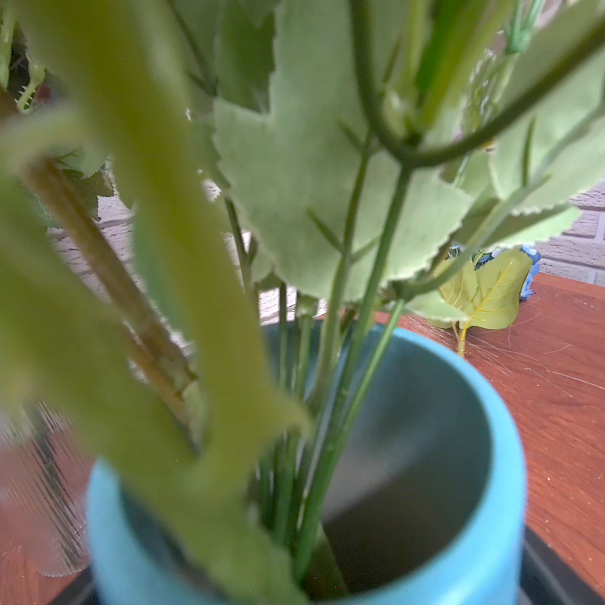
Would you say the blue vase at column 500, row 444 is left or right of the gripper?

right

